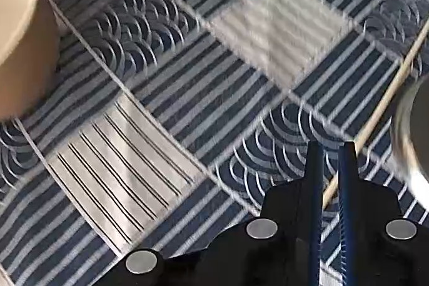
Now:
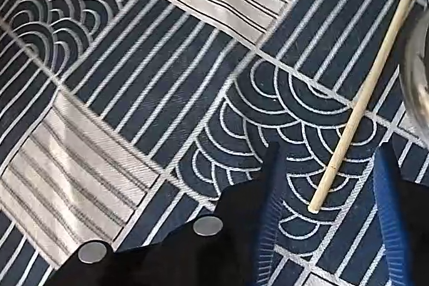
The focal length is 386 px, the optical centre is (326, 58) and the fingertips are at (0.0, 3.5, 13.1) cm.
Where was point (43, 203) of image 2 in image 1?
[96, 179]
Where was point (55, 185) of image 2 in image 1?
[110, 166]
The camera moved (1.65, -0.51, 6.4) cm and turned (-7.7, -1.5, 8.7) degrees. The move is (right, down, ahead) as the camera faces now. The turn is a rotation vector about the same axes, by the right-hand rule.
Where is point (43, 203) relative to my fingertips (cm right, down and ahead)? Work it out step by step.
In image 1: (96, 179)
Lens distortion: too large to triangulate
Estimated depth ≈ 13.8 cm
Right of the camera ≈ -13.6 cm
Down from the camera ≈ 6.9 cm
Offset = (right, down, depth) - fingertips = (-13.6, 6.9, 13.8) - (0.0, 3.5, 13.1) = (-13.6, 3.4, 0.7) cm
Would closing now pinch that exact spot? no
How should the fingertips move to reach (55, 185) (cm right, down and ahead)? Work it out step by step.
In image 1: (110, 166)
Lens distortion: too large to triangulate
Estimated depth ≈ 14.3 cm
Right of the camera ≈ -12.9 cm
Down from the camera ≈ 6.0 cm
Offset = (right, down, depth) - fingertips = (-12.9, 6.0, 14.3) - (0.0, 3.5, 13.1) = (-12.9, 2.5, 1.2) cm
Would closing now pinch that exact spot? no
